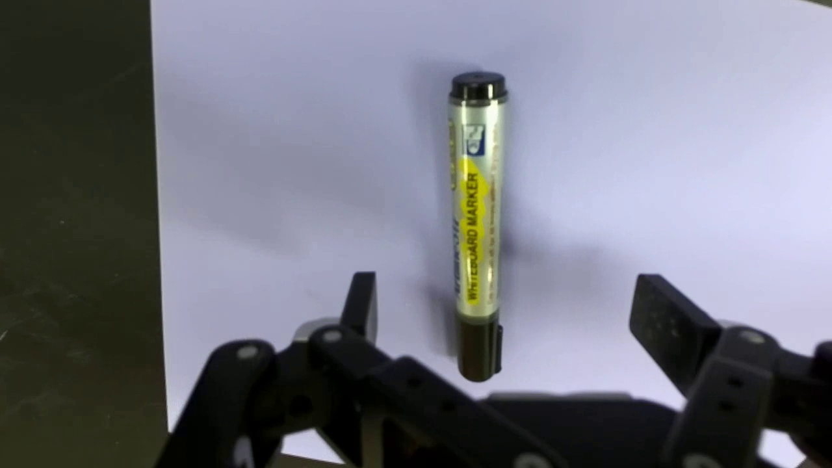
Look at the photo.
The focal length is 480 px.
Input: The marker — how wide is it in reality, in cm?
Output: 1.7 cm.
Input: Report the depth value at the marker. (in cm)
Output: 14.6 cm.
